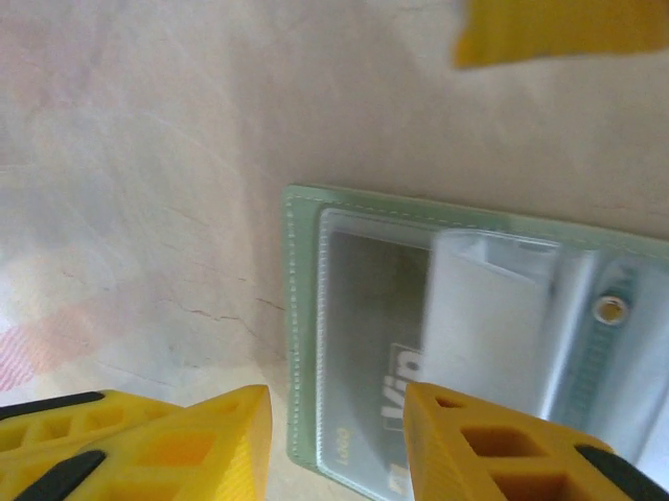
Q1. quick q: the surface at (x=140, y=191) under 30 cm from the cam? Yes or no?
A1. Yes.

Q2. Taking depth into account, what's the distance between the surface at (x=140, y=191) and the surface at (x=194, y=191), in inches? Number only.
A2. 1.3

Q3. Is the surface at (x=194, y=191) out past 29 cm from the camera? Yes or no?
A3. No.

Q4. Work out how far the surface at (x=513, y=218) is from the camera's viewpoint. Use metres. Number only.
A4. 0.089

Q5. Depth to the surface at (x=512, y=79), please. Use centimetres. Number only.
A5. 8.2

